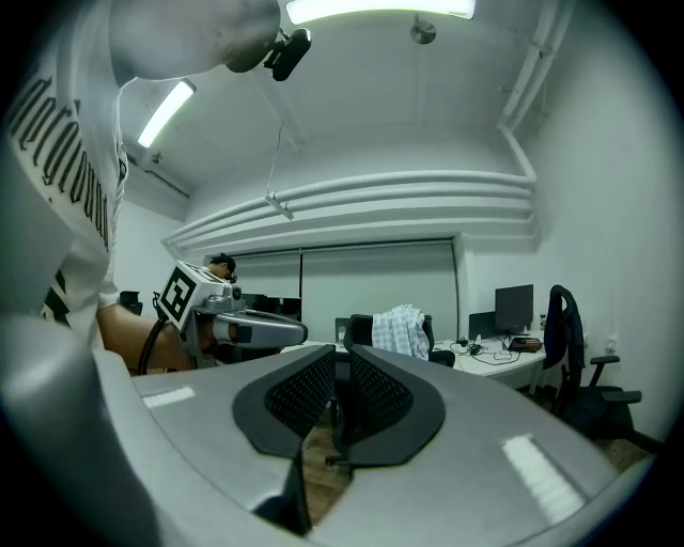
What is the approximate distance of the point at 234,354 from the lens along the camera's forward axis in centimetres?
16.5

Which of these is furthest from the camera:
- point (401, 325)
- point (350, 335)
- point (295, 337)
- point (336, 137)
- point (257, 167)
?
point (257, 167)

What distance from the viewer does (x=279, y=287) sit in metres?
1.97

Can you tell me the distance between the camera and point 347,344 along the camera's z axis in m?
0.58

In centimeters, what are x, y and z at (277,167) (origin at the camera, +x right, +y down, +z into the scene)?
(-90.4, -140.4, 191.1)

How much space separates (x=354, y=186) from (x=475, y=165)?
1554 mm

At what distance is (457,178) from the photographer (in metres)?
0.94

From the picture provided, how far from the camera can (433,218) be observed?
1.49 meters

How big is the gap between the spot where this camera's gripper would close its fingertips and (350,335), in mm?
524

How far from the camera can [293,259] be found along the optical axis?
1980 mm

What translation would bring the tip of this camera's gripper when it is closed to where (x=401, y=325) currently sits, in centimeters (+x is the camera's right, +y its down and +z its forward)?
(17.4, 10.8, 33.0)

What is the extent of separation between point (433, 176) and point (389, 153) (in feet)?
3.05

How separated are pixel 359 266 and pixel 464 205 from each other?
1.25 m

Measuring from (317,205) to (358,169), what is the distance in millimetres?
749

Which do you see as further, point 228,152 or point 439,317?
point 228,152

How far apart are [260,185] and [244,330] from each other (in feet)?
7.88

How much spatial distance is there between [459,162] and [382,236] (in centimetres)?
127.5

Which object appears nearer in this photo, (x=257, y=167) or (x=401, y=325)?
(x=401, y=325)

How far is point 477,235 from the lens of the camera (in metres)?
1.34

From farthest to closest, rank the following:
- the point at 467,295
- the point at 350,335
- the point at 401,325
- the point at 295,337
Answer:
the point at 467,295 > the point at 350,335 > the point at 401,325 > the point at 295,337

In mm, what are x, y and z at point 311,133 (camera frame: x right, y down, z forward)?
(-413, -1783, 1720)

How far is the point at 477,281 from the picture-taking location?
1269mm

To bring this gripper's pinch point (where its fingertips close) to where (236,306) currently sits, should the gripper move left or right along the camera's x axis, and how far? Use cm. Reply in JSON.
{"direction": "left", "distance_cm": 14.2}

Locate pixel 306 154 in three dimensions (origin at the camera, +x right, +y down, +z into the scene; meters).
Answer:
(-0.485, -1.510, 1.830)

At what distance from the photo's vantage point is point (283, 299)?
6.203ft

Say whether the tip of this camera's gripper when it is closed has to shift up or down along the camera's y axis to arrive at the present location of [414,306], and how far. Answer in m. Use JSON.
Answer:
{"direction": "down", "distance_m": 0.329}
